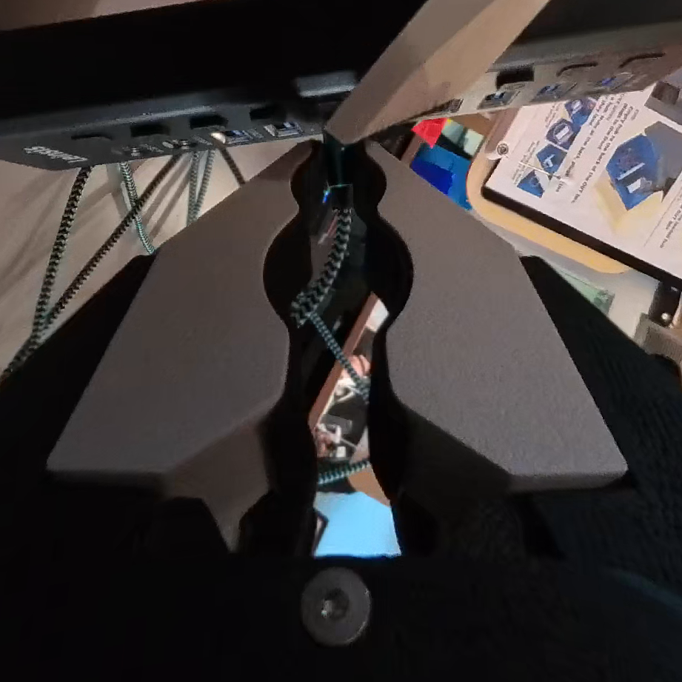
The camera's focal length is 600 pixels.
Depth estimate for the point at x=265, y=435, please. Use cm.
The camera is 7.5 cm from the point at x=265, y=435.
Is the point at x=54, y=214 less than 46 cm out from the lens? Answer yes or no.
Yes
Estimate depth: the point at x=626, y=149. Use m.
Approximately 0.593 m.
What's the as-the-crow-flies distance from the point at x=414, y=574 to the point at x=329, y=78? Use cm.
8.8 cm
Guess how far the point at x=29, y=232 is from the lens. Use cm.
Estimated at 19.9 cm.
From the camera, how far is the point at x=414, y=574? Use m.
Roughly 0.059 m.
